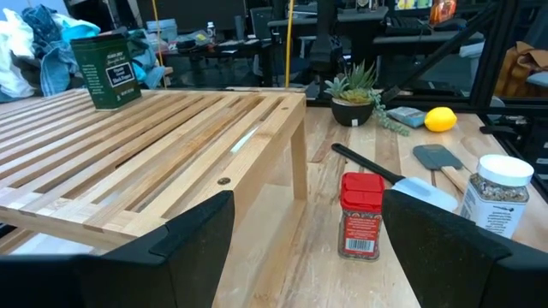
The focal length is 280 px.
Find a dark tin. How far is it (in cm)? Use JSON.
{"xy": [105, 60], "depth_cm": 31.6}
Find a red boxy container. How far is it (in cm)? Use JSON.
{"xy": [360, 215], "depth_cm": 29.0}
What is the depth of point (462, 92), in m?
0.718
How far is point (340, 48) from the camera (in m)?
0.702
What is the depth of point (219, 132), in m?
0.264
